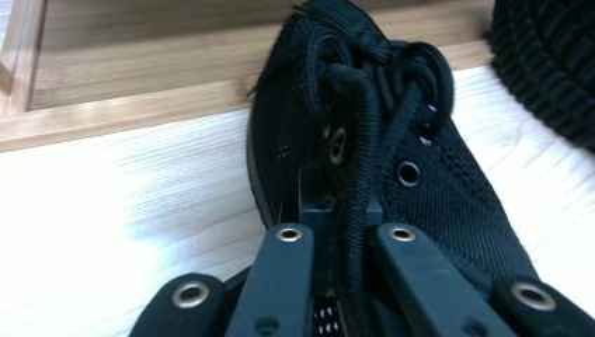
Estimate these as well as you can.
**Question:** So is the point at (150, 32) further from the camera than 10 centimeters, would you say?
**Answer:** yes

